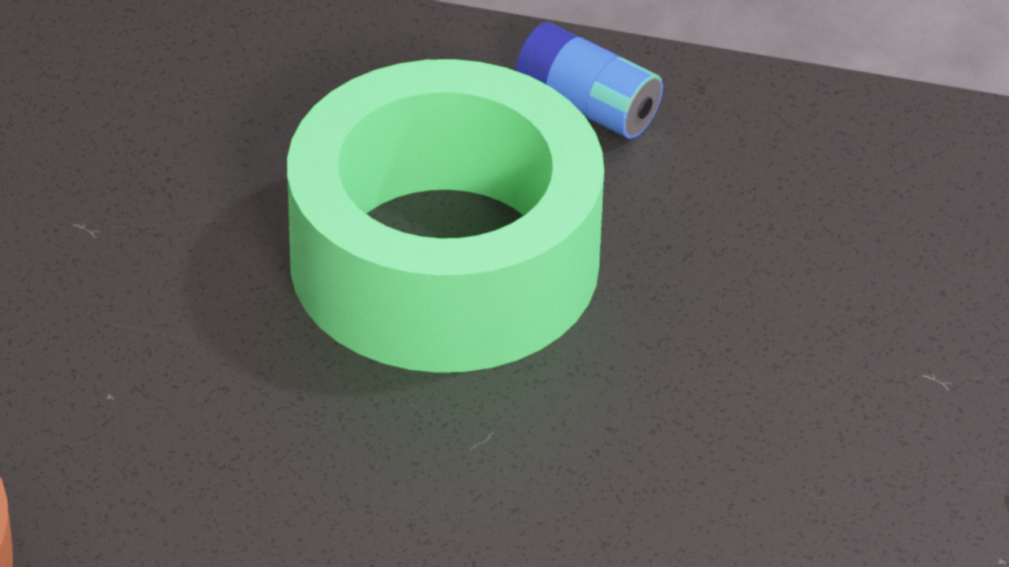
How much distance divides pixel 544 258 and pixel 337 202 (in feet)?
0.25

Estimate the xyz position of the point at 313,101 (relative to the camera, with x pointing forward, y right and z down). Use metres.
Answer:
(1.425, -0.072, -0.069)

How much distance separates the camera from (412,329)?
131.1 cm

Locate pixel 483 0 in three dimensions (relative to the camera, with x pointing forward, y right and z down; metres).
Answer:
(2.506, -0.014, -0.188)

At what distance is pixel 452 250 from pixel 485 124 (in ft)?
0.26

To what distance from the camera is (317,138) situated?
133.9cm

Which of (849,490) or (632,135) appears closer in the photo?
(849,490)

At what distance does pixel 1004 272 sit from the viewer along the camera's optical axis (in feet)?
4.48

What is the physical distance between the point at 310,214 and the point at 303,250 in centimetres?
1.9

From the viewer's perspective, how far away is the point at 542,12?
2.50m

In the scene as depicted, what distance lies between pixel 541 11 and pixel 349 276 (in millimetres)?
1208

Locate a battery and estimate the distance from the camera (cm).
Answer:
(592, 79), 140.2 cm

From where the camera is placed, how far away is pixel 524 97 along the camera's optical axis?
1.36m

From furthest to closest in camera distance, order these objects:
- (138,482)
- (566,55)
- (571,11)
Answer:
(571,11)
(566,55)
(138,482)

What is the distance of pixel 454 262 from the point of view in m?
1.29

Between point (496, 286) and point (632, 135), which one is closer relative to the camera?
point (496, 286)

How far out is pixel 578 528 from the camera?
4.180 feet

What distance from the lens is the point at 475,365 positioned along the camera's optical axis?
1.32 m
